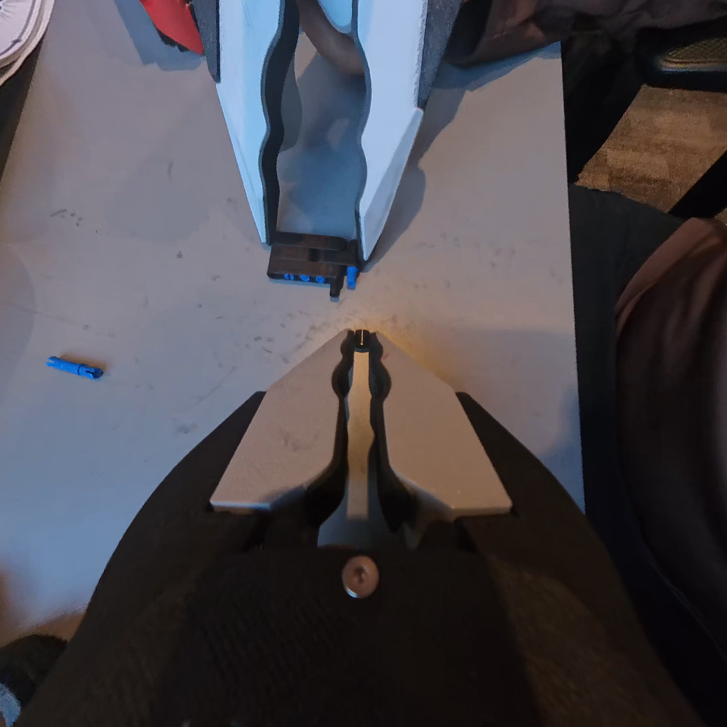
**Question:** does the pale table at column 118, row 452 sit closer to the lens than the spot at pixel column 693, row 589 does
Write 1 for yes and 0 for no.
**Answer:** 1

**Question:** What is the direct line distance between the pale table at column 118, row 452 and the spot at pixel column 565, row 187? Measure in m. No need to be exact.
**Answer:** That's roughly 0.28 meters.

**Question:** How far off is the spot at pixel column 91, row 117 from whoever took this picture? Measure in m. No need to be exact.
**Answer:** It's about 0.18 meters away.

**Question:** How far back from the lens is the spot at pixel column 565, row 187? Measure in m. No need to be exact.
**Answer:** The spot at pixel column 565, row 187 sits about 0.18 meters away.

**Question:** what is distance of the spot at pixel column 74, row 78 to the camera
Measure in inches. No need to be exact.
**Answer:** The camera is 8 inches from the spot at pixel column 74, row 78.

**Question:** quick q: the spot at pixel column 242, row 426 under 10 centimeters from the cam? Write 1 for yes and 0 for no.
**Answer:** 1

